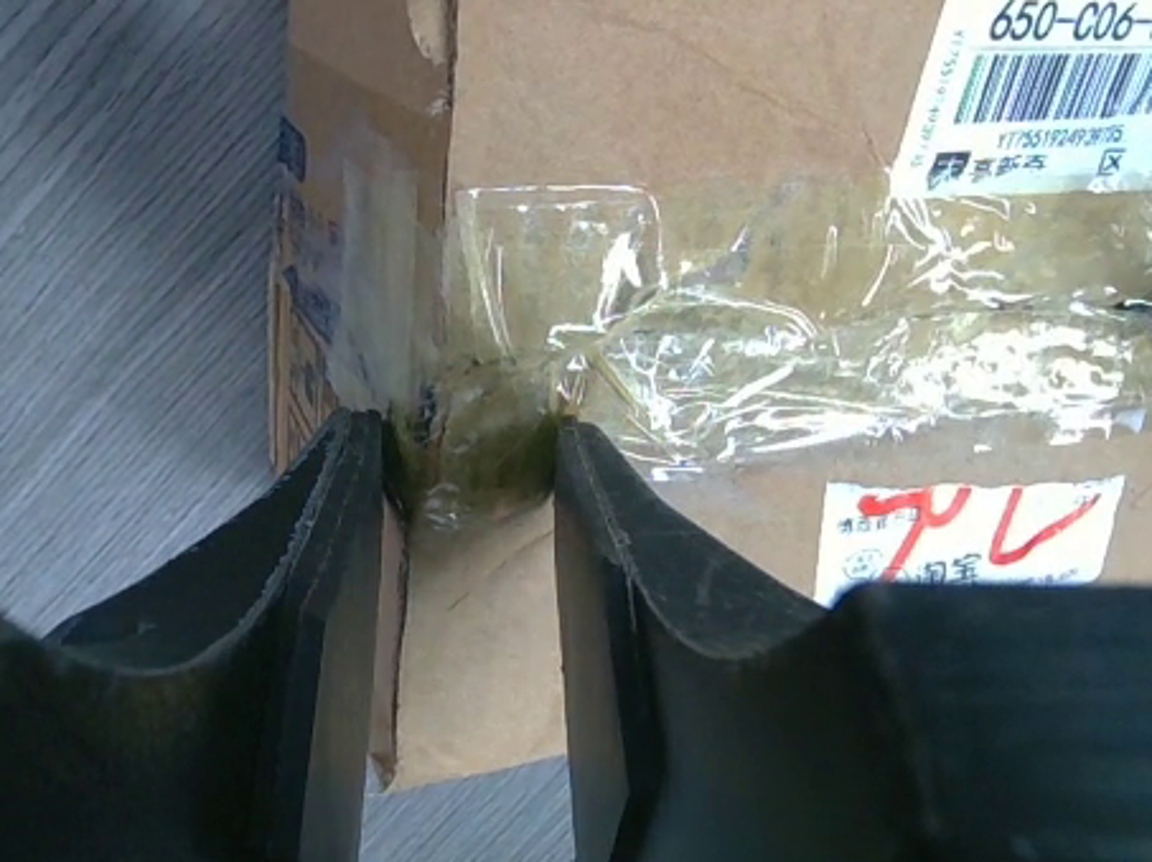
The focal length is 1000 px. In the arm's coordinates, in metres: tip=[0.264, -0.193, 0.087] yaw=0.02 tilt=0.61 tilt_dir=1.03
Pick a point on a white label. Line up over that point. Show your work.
White label: pixel (1107, 31)
Going straight down, the gripper lands at: (463, 432)
Error right in the picture ≈ 0.099 m
Error up in the picture ≈ 0.057 m
Picture right, in the arm's axes = (cos(yaw), sin(yaw)) = (cos(0.02), sin(0.02)) = (1.000, 0.020)
Picture up, in the arm's axes = (-sin(yaw), cos(yaw)) = (-0.020, 1.000)
Move = error right * picture right + error up * picture up = 0.099 * (1.000, 0.020) + 0.057 * (-0.020, 1.000) = (0.098, 0.059) m
Goal = tip + move = (0.264, -0.193) + (0.098, 0.059) = (0.362, -0.134) m
Distance to move = sqrt(0.098^2 + 0.059^2) = 0.114 m
Lined up already (within 0.02 m)? 0.114 >= 0.02, so no
